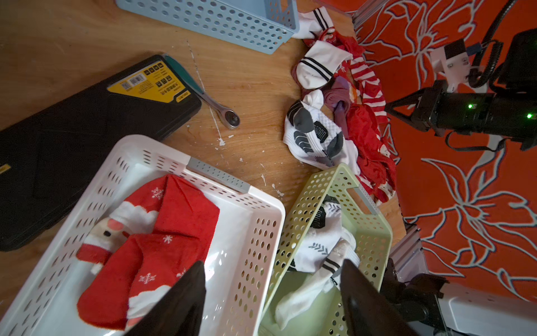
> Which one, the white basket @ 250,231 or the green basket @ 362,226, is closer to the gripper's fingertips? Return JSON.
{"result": "white basket"}
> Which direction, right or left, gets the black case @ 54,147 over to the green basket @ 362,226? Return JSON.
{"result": "right"}
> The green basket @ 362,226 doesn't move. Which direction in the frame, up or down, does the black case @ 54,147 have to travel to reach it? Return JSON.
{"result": "down"}
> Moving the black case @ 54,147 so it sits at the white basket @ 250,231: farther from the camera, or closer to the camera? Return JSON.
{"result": "farther"}
